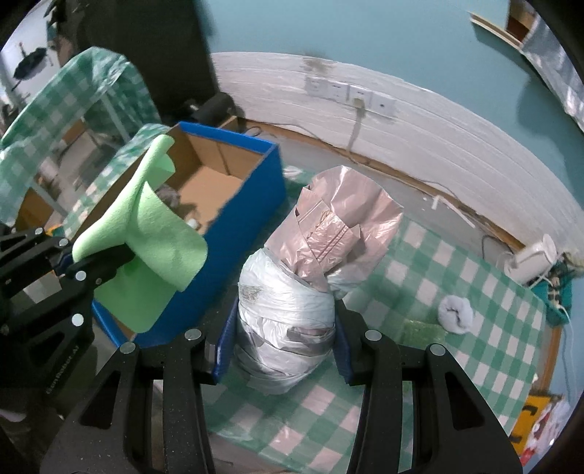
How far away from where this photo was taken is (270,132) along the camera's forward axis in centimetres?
101.1

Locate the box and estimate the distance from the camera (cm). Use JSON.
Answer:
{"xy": [252, 189], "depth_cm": 26.2}

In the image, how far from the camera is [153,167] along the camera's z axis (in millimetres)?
109

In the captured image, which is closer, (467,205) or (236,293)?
(236,293)

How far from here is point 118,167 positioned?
1.545ft

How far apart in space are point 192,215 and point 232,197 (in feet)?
0.574

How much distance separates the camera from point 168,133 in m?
0.336

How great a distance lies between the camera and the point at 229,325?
8.6 cm

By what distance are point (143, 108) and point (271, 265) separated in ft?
2.495

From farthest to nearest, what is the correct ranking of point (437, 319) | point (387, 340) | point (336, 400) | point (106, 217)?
1. point (437, 319)
2. point (336, 400)
3. point (106, 217)
4. point (387, 340)

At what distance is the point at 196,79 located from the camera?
0.794m

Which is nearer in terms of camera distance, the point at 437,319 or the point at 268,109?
the point at 437,319

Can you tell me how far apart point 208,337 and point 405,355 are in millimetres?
74

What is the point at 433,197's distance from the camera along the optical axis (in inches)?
30.01

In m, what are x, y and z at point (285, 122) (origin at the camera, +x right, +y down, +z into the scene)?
(0.012, -0.518, 0.937)

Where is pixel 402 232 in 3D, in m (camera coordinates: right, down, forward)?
(0.182, -0.006, 0.307)

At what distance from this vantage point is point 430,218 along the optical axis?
73.2 centimetres

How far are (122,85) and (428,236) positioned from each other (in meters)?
0.857
